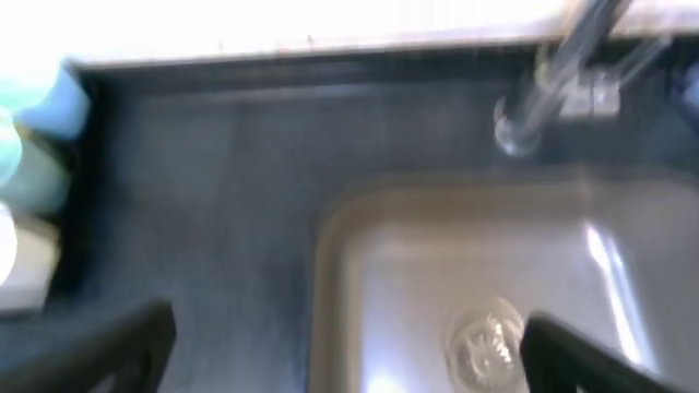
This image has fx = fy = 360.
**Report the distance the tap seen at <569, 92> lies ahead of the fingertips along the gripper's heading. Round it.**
11 inches in the pointing direction.

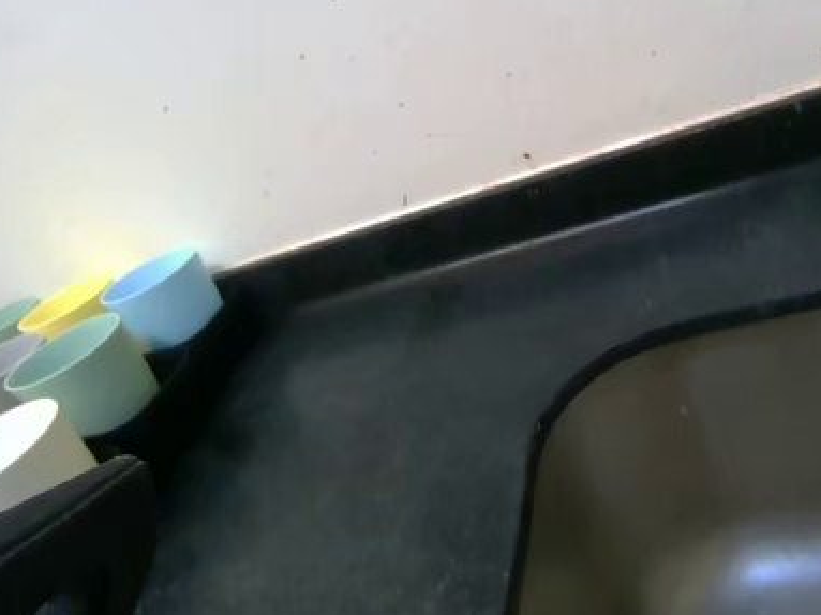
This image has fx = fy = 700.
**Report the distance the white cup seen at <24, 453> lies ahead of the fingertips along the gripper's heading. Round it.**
7 inches in the pointing direction.

